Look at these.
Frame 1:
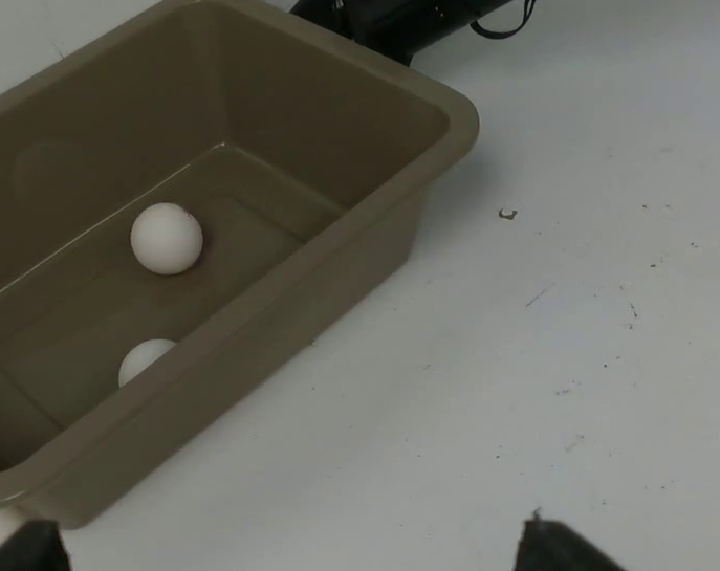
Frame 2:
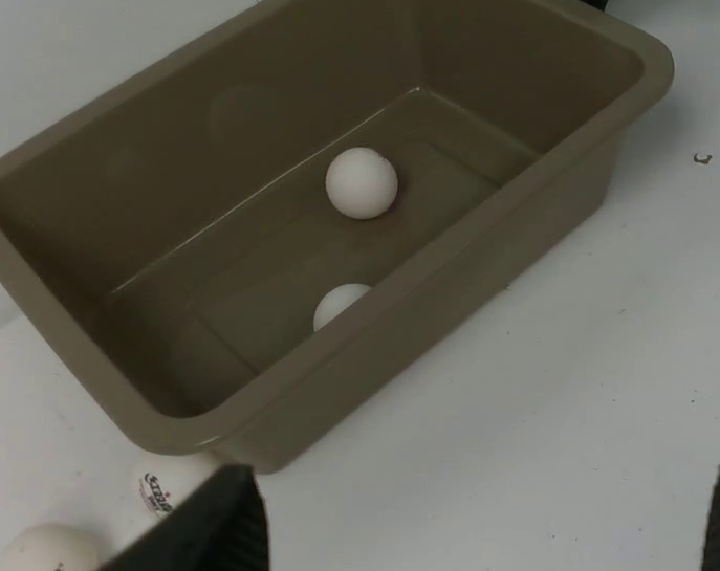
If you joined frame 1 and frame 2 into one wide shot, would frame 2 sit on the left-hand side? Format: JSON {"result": "yes"}
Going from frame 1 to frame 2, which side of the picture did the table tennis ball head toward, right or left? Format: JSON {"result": "right"}
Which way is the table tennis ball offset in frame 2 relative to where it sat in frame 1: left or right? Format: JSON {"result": "right"}
